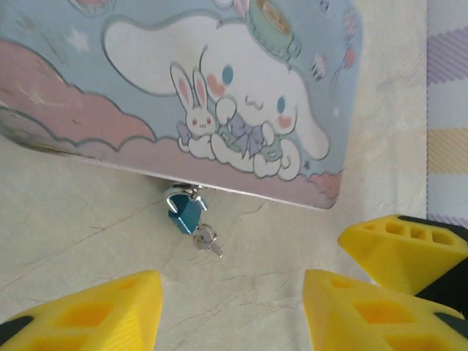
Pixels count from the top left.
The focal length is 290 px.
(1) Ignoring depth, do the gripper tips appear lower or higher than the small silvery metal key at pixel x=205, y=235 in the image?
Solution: lower
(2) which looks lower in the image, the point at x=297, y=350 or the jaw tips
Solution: the point at x=297, y=350
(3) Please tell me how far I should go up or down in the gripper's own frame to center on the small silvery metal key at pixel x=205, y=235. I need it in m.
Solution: 0.056 m down
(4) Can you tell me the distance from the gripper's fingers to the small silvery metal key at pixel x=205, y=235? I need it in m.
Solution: 0.115 m
